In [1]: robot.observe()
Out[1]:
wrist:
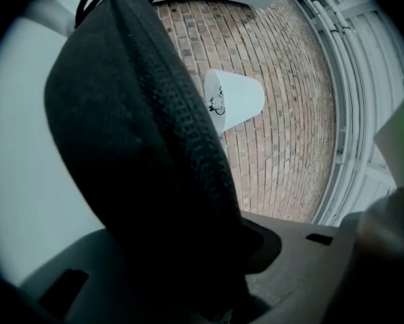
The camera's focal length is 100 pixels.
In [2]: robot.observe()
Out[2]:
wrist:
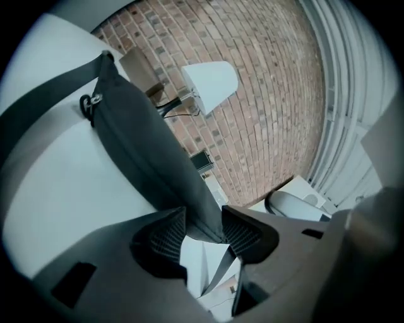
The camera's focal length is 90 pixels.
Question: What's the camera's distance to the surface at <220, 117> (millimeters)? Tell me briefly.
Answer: 538 millimetres.

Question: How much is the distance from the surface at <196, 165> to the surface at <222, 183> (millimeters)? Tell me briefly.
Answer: Roughly 465 millimetres in a straight line.

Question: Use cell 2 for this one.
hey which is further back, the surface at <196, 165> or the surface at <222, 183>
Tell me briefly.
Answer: That would be the surface at <222, 183>.

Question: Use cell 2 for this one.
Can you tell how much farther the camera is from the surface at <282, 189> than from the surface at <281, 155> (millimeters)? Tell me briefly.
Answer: The surface at <282, 189> sits 234 millimetres further back.

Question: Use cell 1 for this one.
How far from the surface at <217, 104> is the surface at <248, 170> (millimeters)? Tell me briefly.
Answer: Roughly 418 millimetres.

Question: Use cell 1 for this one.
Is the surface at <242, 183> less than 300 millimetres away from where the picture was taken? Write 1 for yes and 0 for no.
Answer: 0

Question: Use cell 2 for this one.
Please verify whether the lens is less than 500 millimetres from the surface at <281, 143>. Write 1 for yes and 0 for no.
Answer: 0

